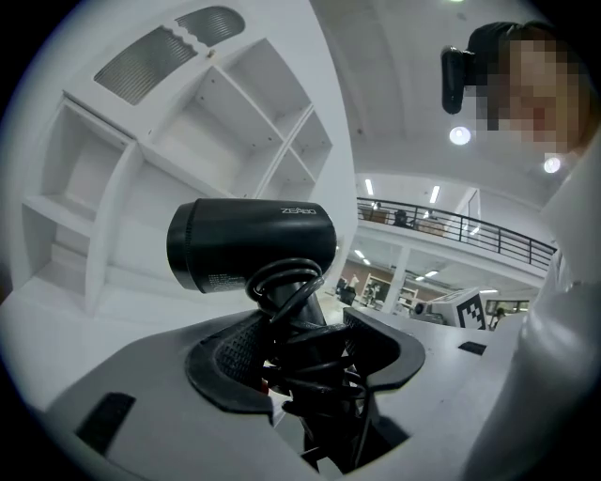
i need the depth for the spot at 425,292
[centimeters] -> Approximately 320.7 centimeters.
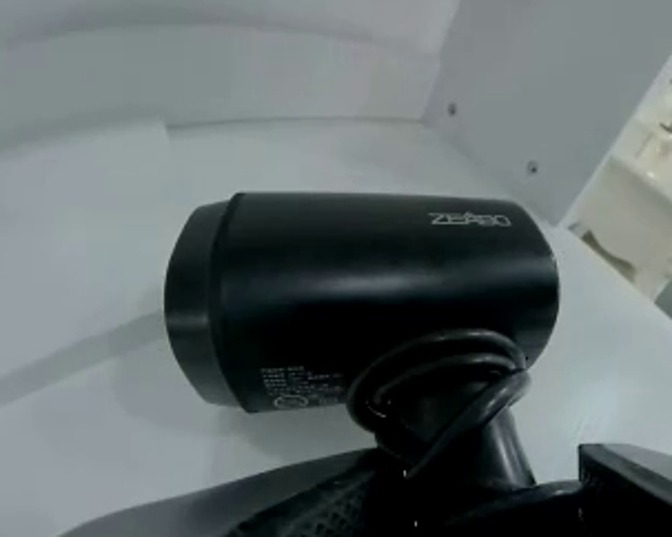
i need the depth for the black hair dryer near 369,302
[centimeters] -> Approximately 10.3 centimeters.
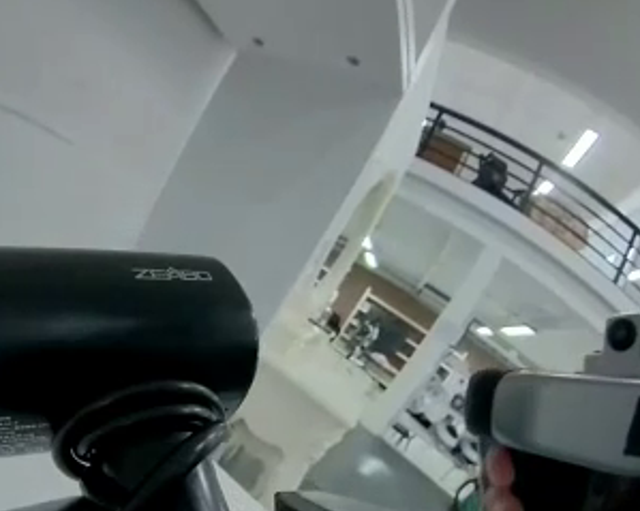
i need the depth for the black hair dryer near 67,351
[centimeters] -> Approximately 7.1 centimeters.
